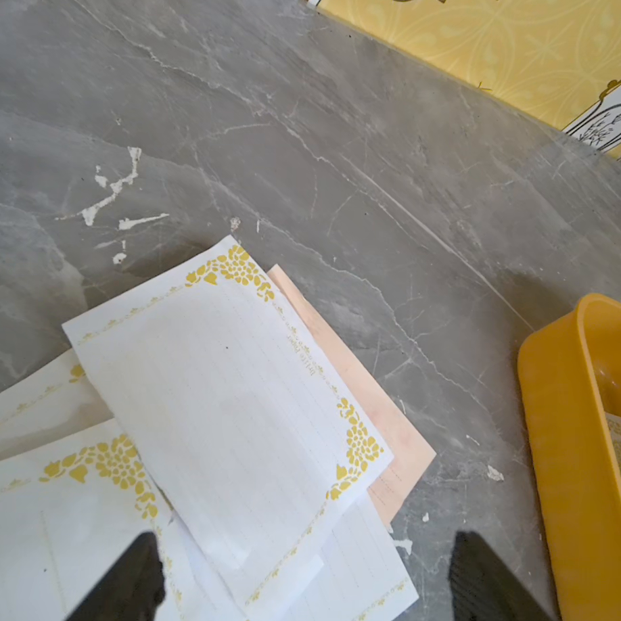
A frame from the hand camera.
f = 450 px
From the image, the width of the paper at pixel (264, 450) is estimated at 0.101 metres.
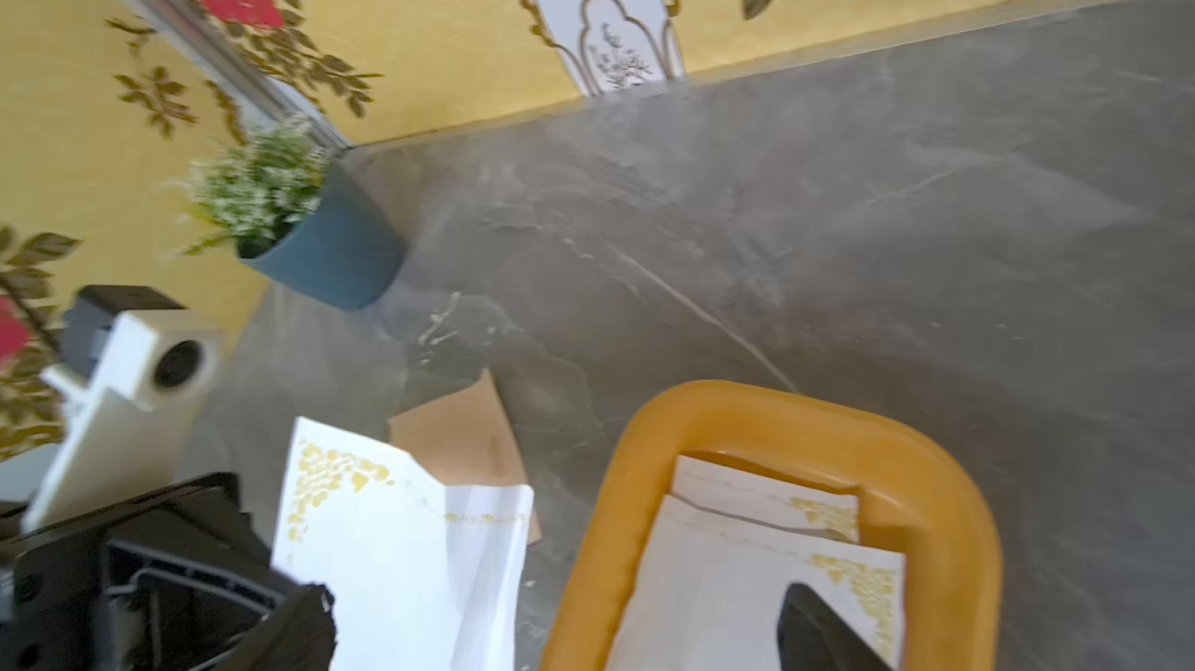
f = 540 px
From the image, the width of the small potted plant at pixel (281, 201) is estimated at 0.127 metres.
